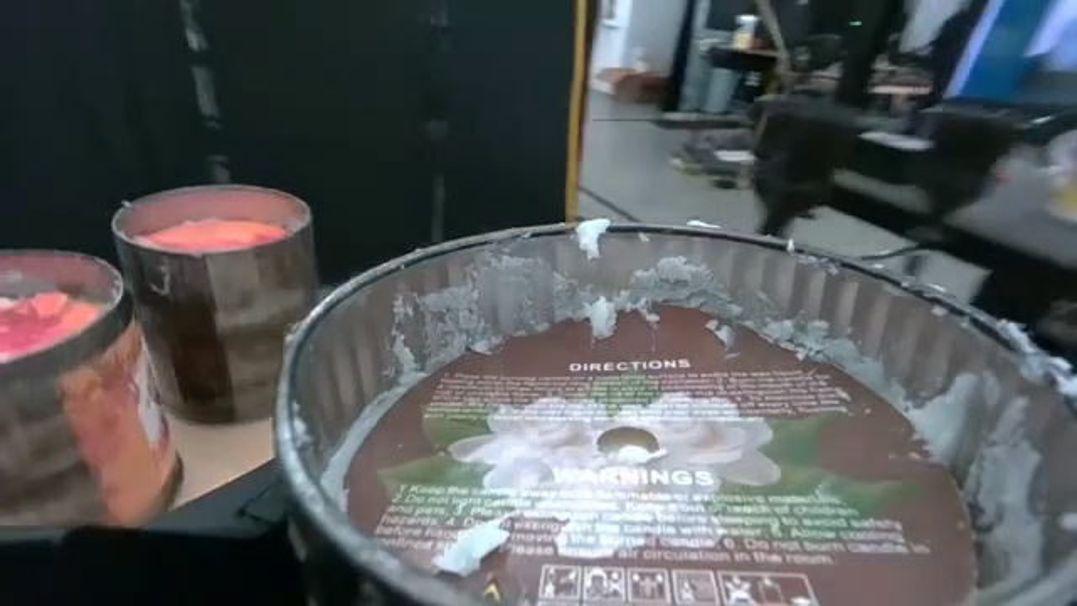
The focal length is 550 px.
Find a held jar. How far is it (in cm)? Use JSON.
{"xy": [214, 288], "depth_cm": 22.0}
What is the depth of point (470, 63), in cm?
209.6
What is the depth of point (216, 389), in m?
0.242
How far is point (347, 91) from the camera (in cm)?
188.3
